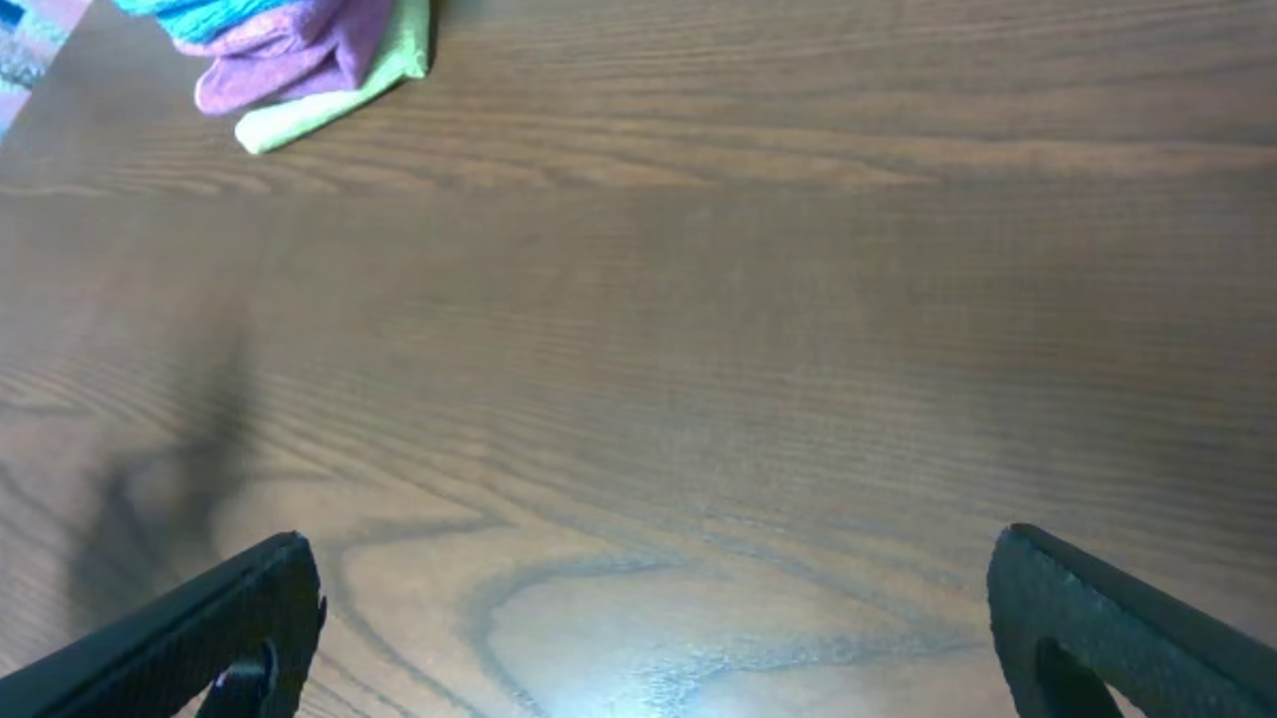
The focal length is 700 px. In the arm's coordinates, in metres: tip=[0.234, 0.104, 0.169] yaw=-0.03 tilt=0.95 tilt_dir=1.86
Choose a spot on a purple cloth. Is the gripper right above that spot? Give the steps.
Purple cloth: at (285, 26)
Going straight down, the gripper lands at: (844, 638)
Offset right in the picture ~ -0.276 m
Offset up in the picture ~ 0.333 m
Picture right, in the arm's axes = (cos(yaw), sin(yaw)) = (cos(-0.03), sin(-0.03)) = (1.000, -0.030)
Picture up, in the arm's axes = (-sin(yaw), cos(yaw)) = (0.030, 1.000)
Move = offset right * picture right + offset up * picture up = -0.276 * (1.000, -0.030) + 0.333 * (0.030, 1.000) = (-0.266, 0.341) m
Goal = tip + move = (0.234, 0.104) + (-0.266, 0.341) = (-0.032, 0.445) m
Distance to move = sqrt((-0.266)**2 + 0.341**2) = 0.432 m
Lined up (within 0.02 m)? 0.432 >= 0.02, so no
